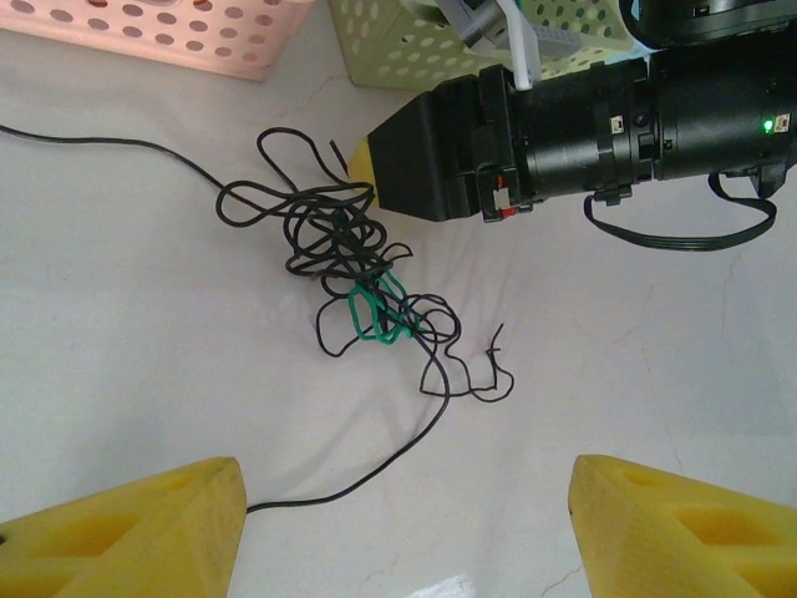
In the left-right direction, the pink basket at column 237, row 37 is displaced from the claw by 88 mm to the left.
The approach depth from the fingertips to the pink basket at column 237, row 37 is about 218 mm.
Laterally, the green basket at column 394, row 44 lies away from the gripper tips by 7 mm to the left.
Looking through the wrist camera, the vertical separation between the gripper's forward line and the green basket at column 394, row 44 is 83 mm up.
